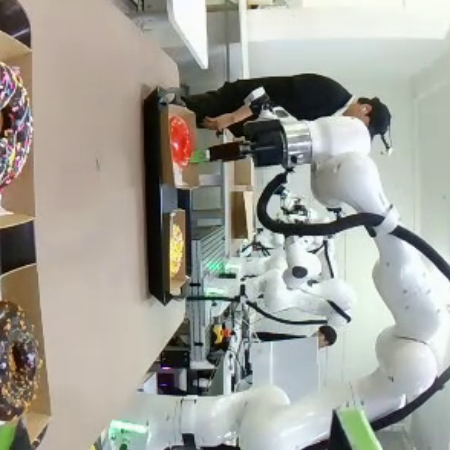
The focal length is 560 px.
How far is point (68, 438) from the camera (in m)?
0.596
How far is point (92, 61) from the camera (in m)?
0.717
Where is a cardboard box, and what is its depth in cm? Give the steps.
Pixel: (176, 216)
Edge pixels: (175, 210), (175, 294)
Size in the image = 294 - 210 = 84 px
Real size ≈ 16.0 cm
Depth = focal length * real size / size in the image = 560 * 16.0 / 84 = 106.7 cm
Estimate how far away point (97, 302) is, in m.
0.721
